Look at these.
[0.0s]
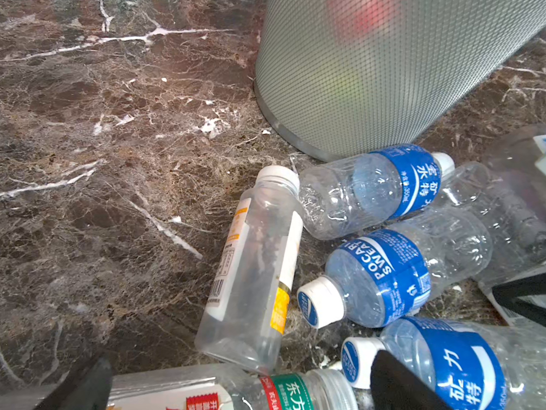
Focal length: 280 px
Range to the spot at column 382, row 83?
24.1 cm
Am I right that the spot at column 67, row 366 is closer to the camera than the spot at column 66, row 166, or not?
yes
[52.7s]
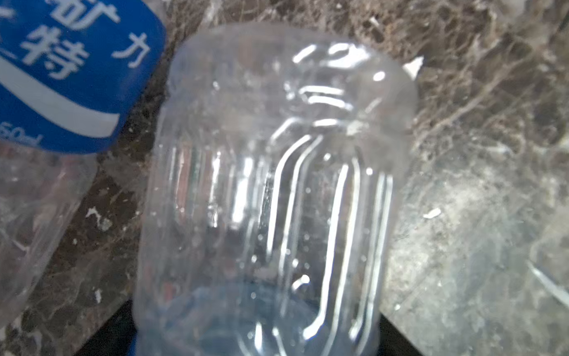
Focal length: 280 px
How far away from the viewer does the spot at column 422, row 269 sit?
11.5 cm
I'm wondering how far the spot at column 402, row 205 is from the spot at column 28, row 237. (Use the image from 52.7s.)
12.6 cm
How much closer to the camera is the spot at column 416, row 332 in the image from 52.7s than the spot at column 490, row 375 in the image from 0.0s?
8.0 cm
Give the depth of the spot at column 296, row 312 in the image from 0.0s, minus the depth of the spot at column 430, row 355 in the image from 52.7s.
12.8 cm
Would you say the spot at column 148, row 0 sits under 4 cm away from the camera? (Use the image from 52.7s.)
no
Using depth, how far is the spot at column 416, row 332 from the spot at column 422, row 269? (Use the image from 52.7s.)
2.2 cm
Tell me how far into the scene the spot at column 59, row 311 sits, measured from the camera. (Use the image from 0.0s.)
19.8 cm
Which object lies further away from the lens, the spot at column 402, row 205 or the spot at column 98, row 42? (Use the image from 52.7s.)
the spot at column 402, row 205
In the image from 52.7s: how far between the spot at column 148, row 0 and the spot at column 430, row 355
14.8 cm
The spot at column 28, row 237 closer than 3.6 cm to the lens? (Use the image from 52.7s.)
no
